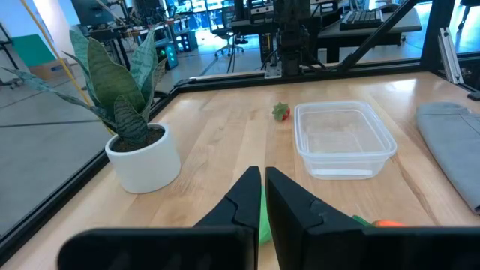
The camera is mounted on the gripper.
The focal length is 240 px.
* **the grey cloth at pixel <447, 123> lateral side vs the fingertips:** right
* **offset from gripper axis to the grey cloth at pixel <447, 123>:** right by 323 millimeters, then down by 56 millimeters
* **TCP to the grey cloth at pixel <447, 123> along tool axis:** 279 millimeters
